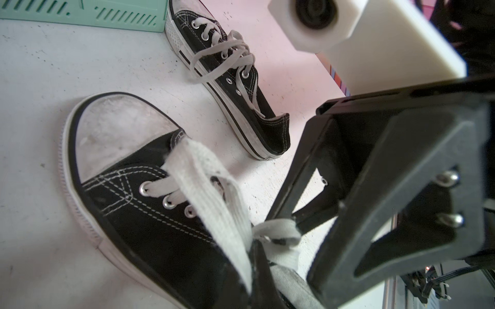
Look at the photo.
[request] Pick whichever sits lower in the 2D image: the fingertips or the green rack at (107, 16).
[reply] the fingertips
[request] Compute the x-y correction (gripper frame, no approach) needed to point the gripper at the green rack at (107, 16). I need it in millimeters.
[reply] left 145, up 124
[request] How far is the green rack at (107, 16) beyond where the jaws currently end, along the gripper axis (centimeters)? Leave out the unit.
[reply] 15.6
